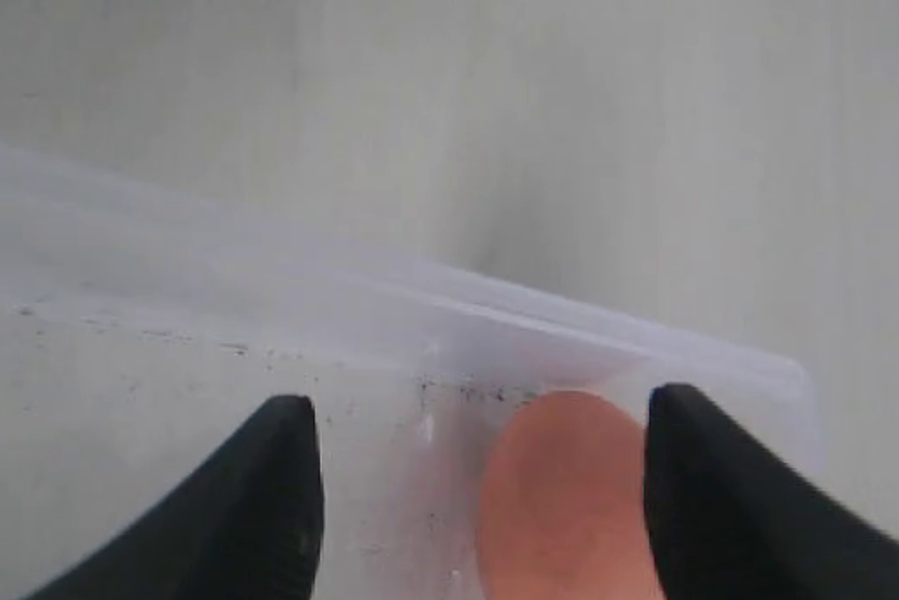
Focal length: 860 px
What's the z-distance of the egg at pixel <565, 562> from the camera?
approx. 157 mm
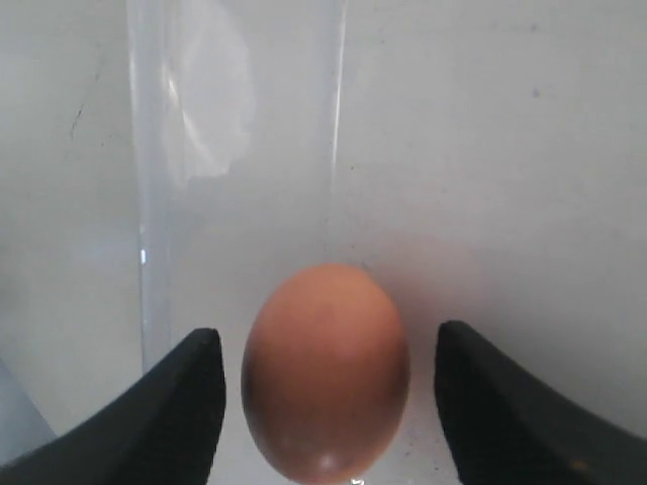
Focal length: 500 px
What's the z-distance of the egg at pixel <325, 381> from the camera?
approx. 107 mm
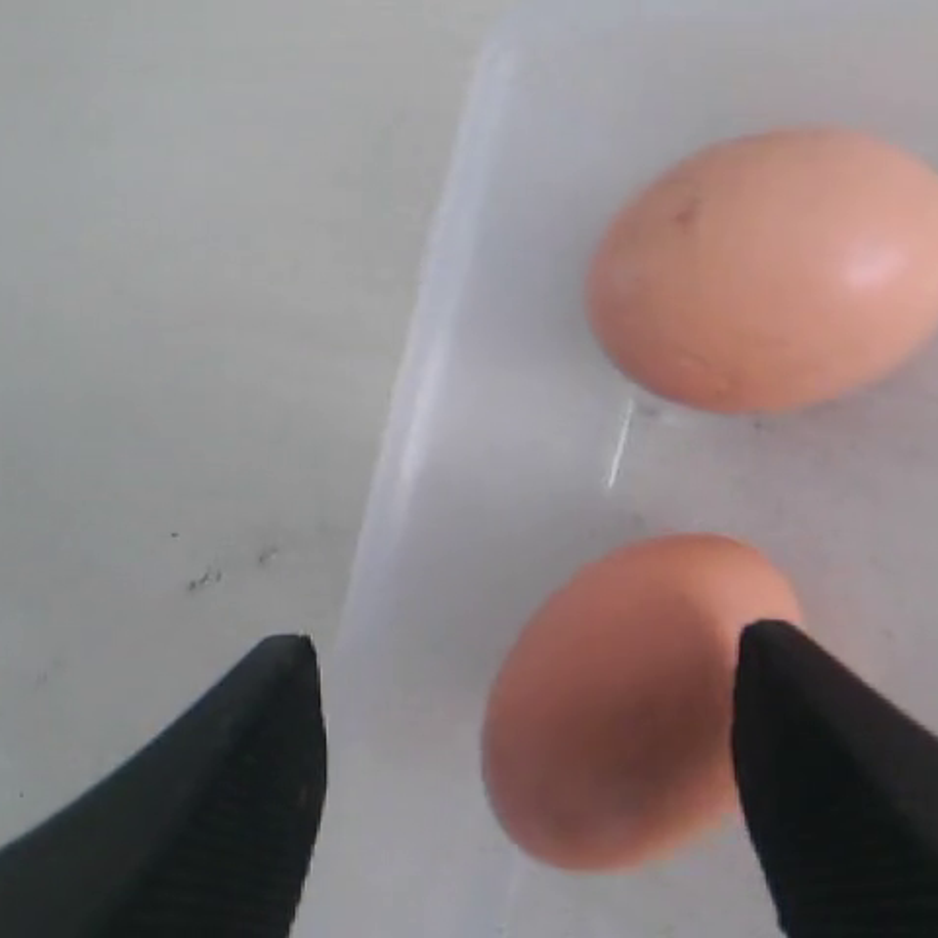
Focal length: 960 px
What's the z-distance of the egg at pixel <606, 724> from the camera?
approx. 139 mm
